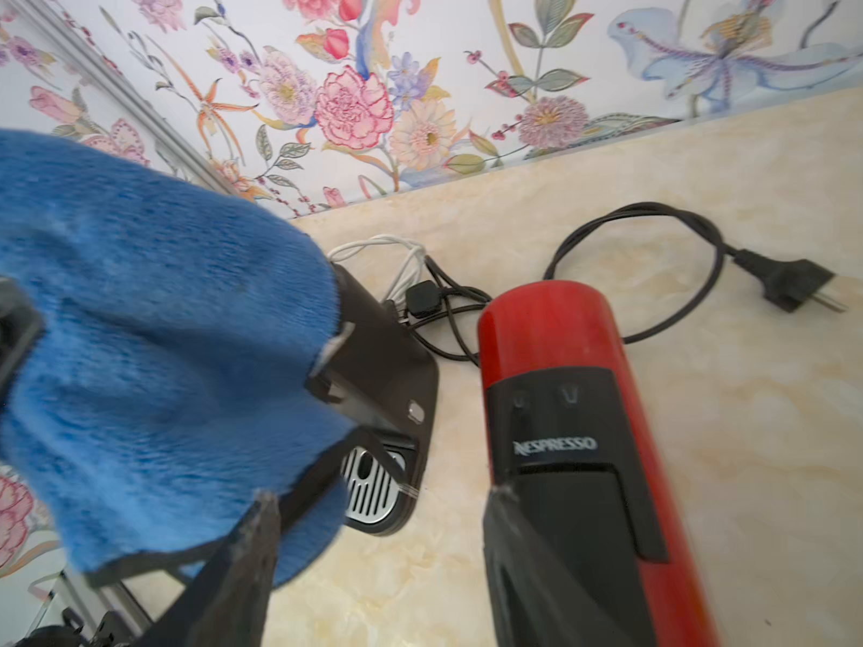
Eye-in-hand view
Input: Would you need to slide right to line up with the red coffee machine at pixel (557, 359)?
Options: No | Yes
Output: Yes
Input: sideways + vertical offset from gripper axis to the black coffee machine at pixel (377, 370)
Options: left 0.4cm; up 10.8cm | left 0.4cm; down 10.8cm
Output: left 0.4cm; down 10.8cm
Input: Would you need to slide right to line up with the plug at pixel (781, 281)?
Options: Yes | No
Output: Yes
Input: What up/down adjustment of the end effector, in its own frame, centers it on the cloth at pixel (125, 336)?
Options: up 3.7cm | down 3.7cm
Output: up 3.7cm
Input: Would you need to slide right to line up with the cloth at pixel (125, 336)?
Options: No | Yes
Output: No
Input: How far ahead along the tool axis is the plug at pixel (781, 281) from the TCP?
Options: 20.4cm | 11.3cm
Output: 20.4cm
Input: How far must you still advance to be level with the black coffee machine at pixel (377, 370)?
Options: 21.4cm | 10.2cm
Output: 21.4cm
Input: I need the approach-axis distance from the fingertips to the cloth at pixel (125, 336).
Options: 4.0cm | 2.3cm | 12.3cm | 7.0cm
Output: 2.3cm
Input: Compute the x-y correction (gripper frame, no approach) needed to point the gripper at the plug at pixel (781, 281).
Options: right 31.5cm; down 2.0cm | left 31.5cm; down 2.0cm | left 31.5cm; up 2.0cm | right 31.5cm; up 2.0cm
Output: right 31.5cm; down 2.0cm
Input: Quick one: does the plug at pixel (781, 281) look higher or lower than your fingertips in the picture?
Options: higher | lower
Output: higher
